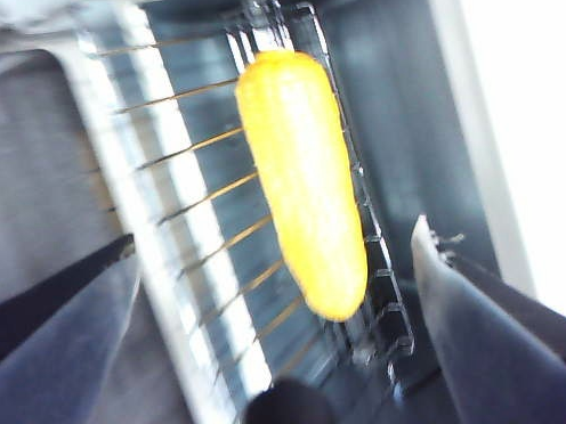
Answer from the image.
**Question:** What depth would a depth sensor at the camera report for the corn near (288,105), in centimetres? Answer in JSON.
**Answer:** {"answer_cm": 21.8}

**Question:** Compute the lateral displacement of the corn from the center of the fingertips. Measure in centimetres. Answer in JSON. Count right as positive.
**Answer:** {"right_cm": 0.3}

